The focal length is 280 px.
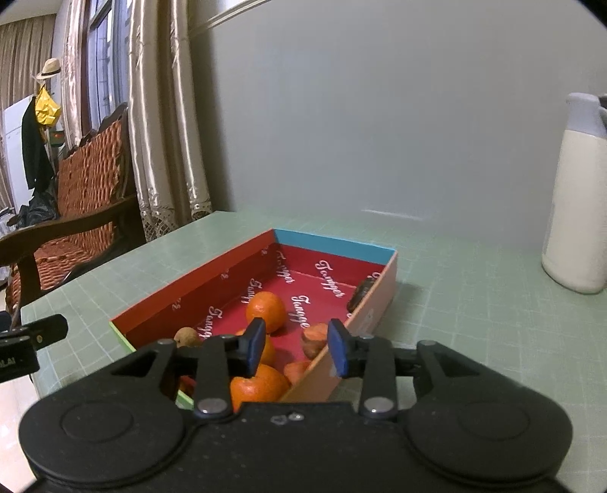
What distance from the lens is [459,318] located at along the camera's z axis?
0.257 m

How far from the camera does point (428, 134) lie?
41.2 centimetres

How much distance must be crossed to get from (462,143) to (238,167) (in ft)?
1.726

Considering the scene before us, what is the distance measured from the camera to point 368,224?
0.532 meters

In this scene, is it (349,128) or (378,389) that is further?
(349,128)

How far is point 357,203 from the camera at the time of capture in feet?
1.783

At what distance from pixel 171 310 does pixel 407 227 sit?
16.71 inches

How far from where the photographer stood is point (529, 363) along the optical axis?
0.178 metres

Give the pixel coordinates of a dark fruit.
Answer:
[362, 292]

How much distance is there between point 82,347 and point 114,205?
0.584 m

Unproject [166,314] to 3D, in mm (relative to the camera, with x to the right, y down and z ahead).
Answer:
(-126, 55, 249)

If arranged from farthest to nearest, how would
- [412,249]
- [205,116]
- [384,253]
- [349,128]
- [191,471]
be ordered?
1. [205,116]
2. [349,128]
3. [412,249]
4. [384,253]
5. [191,471]

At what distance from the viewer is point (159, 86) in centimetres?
57.9

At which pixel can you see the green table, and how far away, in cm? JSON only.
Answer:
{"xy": [455, 303], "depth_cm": 27.8}

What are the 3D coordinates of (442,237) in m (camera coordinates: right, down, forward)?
(0.250, -0.035, 0.441)

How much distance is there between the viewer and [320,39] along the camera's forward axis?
435mm

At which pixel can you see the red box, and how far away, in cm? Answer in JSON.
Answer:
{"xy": [243, 273], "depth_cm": 33.3}

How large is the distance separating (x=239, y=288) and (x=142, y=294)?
0.478 feet

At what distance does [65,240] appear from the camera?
1.255m

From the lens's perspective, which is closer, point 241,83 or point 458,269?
point 458,269
